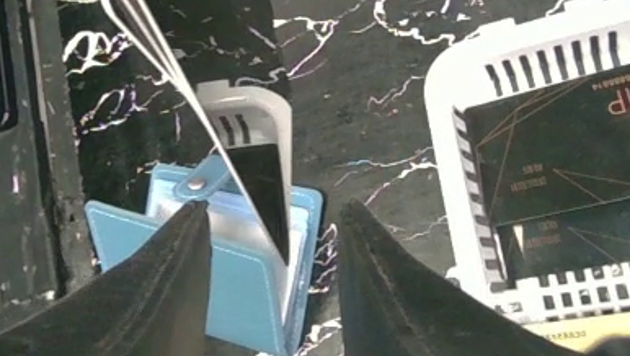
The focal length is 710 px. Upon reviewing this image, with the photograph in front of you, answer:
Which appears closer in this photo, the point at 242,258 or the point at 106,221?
the point at 242,258

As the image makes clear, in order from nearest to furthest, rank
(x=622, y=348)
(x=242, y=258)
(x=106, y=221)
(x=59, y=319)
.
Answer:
(x=622, y=348) → (x=59, y=319) → (x=242, y=258) → (x=106, y=221)

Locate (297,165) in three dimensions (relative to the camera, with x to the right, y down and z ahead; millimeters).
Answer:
(-10, -7, 372)

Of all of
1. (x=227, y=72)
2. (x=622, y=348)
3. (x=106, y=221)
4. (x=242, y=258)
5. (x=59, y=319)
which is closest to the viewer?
(x=622, y=348)

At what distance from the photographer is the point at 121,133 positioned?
1.367 feet

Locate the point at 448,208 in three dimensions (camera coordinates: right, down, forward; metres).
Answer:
(0.054, 0.012, 0.297)

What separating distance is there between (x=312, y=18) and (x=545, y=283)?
0.177m

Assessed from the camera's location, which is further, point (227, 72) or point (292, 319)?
point (292, 319)

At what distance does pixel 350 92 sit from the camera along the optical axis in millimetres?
365

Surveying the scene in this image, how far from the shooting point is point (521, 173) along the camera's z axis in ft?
1.032

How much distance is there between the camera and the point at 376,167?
354 millimetres

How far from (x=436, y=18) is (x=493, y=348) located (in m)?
0.296

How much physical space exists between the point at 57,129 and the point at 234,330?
18.5 cm

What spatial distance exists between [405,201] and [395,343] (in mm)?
266

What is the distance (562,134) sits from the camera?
1.018ft

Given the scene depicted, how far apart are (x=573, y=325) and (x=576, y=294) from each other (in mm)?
20

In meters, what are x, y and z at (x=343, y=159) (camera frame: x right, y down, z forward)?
(0.014, -0.010, 0.361)

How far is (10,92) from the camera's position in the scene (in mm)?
452

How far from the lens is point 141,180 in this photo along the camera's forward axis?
1.335 ft

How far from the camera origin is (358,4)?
0.368 m

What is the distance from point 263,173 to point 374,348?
40mm

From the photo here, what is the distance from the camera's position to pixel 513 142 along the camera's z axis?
318 millimetres
